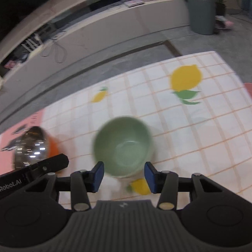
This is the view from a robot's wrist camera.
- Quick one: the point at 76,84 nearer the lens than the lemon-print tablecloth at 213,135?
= No.
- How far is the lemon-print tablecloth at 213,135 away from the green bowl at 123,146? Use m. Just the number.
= 0.164
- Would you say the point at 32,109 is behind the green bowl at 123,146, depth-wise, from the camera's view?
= Yes.
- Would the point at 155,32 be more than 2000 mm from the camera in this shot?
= No.
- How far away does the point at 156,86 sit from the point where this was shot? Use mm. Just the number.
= 311
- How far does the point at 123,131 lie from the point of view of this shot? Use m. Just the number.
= 0.244
